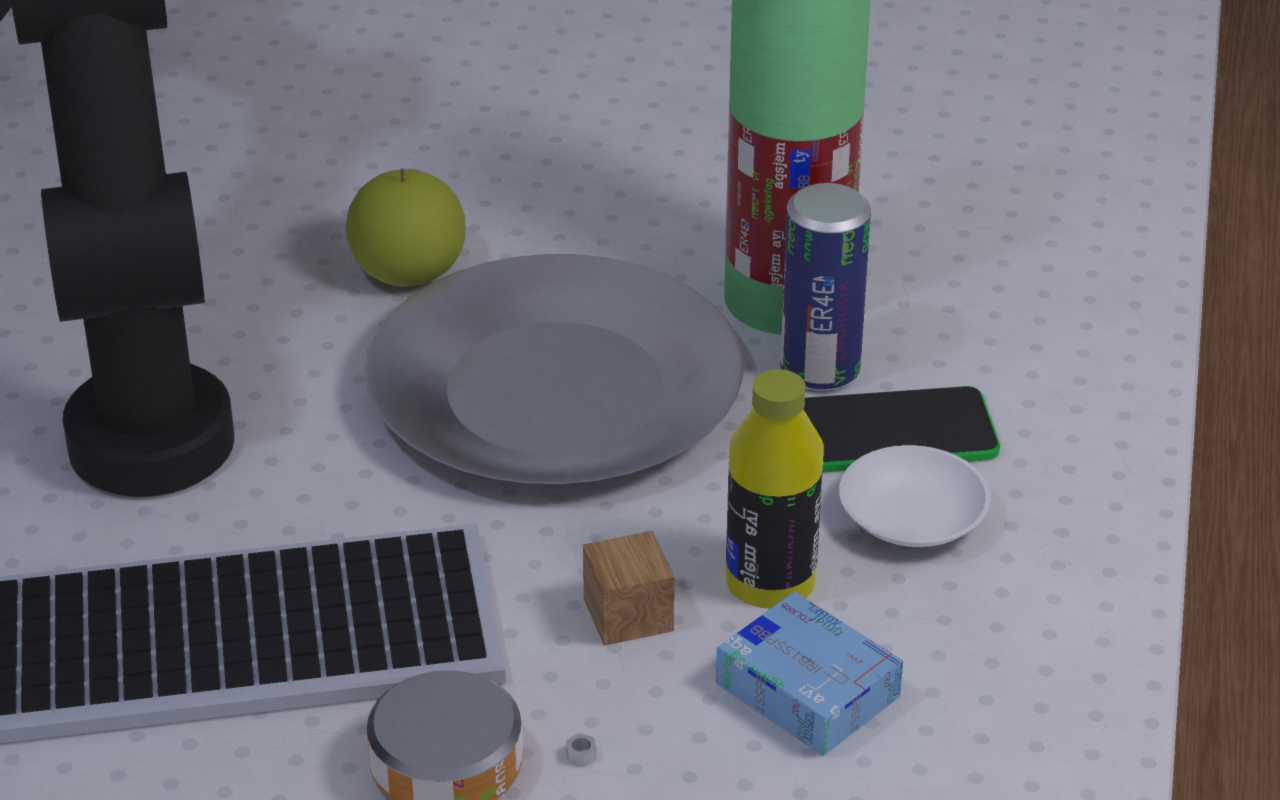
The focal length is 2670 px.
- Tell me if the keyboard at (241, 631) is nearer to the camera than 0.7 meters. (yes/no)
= No.
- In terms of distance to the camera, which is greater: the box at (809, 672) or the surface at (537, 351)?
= surface at (537, 351)
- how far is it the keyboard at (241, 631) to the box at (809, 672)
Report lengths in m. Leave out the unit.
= 0.33
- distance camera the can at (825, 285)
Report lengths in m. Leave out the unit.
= 1.70
